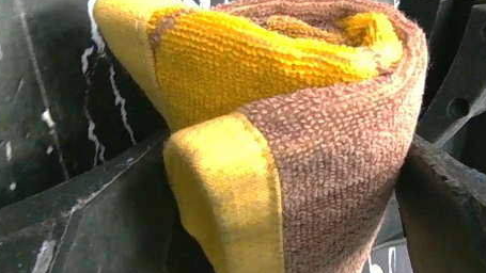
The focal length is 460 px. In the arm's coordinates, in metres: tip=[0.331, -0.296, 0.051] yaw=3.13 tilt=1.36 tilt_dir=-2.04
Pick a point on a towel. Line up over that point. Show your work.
Towel: at (279, 77)
Where the gripper would land: (192, 145)
Gap right in the picture ~ -0.047 m, ignoring height (the point only appears right of the landing spot because of the viewpoint)
Gap up in the picture ~ 0.010 m
Picture right, in the arm's axes = (cos(yaw), sin(yaw)) = (cos(3.13), sin(3.13)) = (-1.000, 0.012)
Picture up, in the arm's axes = (-sin(yaw), cos(yaw)) = (-0.012, -1.000)
Move = gap right * picture right + gap up * picture up = -0.047 * (-1.000, 0.012) + 0.010 * (-0.012, -1.000) = (0.047, -0.011) m
Goal = tip + move = (0.331, -0.296) + (0.047, -0.011) = (0.378, -0.307) m
Length of the move = sqrt(0.047**2 + (-0.011)**2) = 0.048 m
Already lined up (within 0.02 m)? 0.048 >= 0.02, so no
